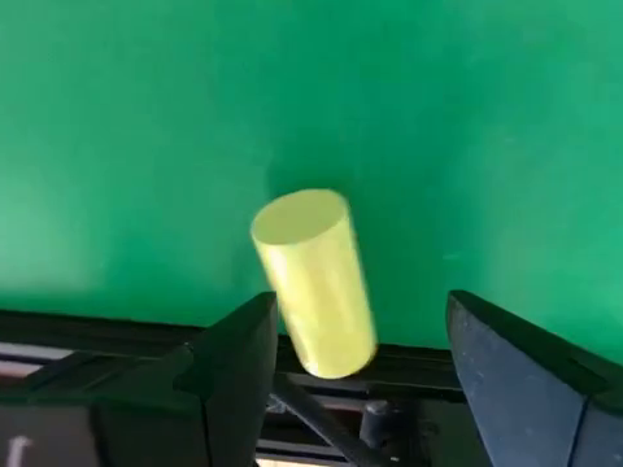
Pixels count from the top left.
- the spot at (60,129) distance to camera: 139 mm.
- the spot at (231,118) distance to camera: 131 mm.
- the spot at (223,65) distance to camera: 121 mm.
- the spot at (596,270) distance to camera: 151 mm.
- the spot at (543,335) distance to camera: 76 mm.
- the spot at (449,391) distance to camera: 174 mm.
